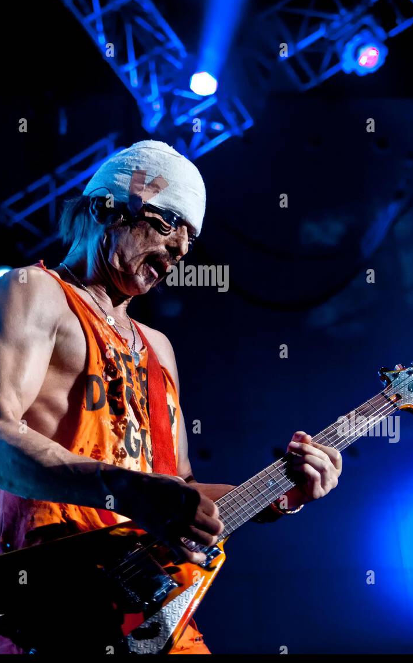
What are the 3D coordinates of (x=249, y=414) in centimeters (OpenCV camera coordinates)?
(24, 47, 408)

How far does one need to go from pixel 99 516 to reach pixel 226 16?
3.01 meters

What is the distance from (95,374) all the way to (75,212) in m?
0.86

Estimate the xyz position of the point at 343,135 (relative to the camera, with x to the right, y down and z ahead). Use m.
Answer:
(0.83, -1.19, 4.33)

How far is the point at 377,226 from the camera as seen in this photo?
430 centimetres

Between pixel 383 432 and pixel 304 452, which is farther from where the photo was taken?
pixel 383 432

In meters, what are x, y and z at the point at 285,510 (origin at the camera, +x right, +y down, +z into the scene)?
(0.28, 0.64, 2.57)

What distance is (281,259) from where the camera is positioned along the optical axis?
4223 millimetres

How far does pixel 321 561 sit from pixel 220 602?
590mm

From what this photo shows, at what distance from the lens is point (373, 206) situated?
14.1 ft

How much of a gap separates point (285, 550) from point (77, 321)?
221 cm

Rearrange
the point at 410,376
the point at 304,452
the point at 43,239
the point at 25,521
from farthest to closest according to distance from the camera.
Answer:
the point at 43,239, the point at 410,376, the point at 304,452, the point at 25,521

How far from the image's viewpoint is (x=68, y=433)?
2.20 metres

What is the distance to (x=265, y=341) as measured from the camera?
4127 mm

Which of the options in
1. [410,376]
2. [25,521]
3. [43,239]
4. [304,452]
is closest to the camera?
[25,521]

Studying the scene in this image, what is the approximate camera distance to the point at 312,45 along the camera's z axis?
4195 millimetres

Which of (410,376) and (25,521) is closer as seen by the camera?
(25,521)

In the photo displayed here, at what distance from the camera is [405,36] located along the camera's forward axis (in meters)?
4.31

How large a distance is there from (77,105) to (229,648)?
3.13 meters

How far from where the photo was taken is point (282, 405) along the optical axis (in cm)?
409

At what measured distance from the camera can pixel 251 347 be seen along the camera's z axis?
13.5 ft

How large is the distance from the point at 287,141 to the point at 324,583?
8.31 feet

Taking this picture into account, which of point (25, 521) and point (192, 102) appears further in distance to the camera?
point (192, 102)
